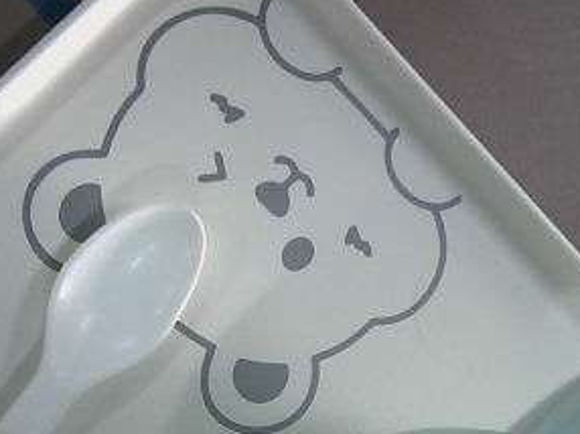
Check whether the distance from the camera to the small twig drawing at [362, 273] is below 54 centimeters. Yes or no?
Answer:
Not found
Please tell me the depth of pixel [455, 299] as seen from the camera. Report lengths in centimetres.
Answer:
~29.0 centimeters
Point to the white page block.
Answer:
Not in frame
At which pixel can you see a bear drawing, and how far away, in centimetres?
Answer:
[258, 211], 27.1 centimeters
